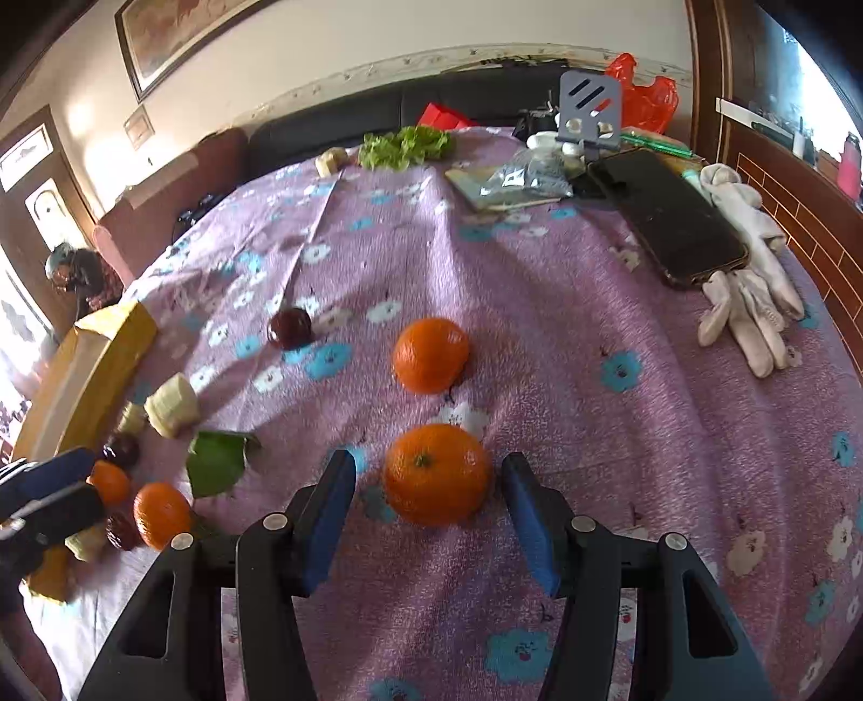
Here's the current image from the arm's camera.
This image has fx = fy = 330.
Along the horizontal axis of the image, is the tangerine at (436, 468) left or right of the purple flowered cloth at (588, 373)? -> left
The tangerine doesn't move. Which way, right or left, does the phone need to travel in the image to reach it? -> left
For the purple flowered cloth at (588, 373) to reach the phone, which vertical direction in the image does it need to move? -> up
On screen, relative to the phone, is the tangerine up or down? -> down
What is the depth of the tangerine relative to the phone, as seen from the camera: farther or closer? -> closer
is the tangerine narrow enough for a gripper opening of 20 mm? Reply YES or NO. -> NO
